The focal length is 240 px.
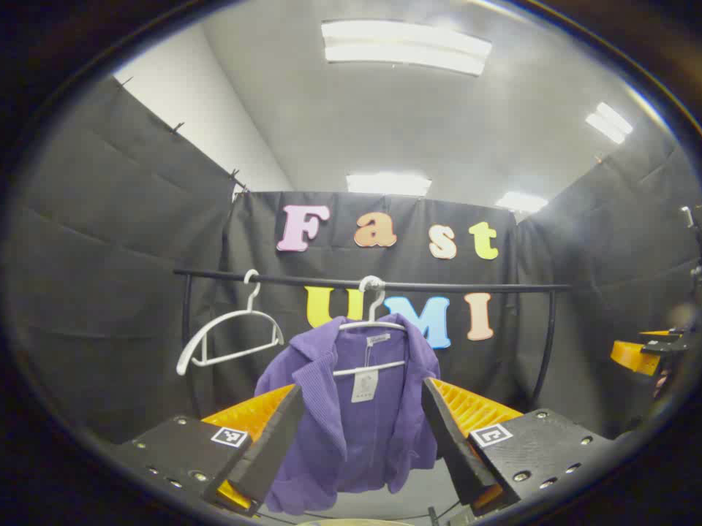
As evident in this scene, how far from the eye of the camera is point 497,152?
2205 mm

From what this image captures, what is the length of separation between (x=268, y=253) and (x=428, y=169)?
2.581m

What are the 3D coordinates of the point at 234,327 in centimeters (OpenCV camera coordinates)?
(-59.3, 37.0, 104.0)

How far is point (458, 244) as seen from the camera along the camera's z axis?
1.277 meters

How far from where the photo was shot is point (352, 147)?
8.461 ft

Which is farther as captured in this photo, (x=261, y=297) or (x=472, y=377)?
(x=261, y=297)

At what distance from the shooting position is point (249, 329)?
3.439 ft

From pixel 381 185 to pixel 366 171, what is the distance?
321mm

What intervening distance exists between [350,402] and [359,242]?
1.049m

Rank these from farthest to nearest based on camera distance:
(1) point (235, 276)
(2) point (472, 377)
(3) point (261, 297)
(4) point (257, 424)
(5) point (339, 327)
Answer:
(3) point (261, 297), (2) point (472, 377), (1) point (235, 276), (5) point (339, 327), (4) point (257, 424)

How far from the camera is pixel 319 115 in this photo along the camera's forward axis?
2.001m

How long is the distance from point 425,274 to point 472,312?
348mm

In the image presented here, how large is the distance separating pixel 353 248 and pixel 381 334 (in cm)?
93.7

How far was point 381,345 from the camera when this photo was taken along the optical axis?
419 mm

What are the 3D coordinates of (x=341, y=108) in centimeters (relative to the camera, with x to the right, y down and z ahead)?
(-11.0, -179.7, 189.8)

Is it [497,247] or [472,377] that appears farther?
[497,247]

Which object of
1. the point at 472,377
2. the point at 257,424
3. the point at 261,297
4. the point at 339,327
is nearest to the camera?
the point at 257,424

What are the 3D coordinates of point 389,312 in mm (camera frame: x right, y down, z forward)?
(190, 278, 1124)

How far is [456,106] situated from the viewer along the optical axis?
167.6cm

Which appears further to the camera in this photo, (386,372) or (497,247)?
(497,247)

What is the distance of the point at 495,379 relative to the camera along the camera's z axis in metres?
0.874

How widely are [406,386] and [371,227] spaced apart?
1099 mm

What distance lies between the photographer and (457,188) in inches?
120.67
